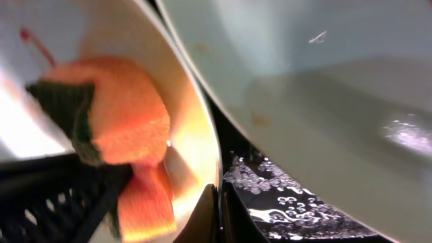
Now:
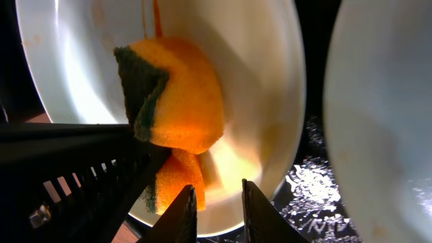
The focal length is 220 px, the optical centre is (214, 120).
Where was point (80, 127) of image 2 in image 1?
on the gripper
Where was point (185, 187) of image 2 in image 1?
on the gripper
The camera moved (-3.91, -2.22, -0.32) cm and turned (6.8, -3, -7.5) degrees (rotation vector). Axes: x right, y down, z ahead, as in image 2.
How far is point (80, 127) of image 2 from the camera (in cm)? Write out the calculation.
Same point in image 1: it moves with the camera, so can't triangulate
Depth by eye ≈ 9.9 cm
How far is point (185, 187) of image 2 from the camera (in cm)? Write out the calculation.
Same point in image 1: it moves with the camera, so can't triangulate
Depth by eye ≈ 8.8 cm
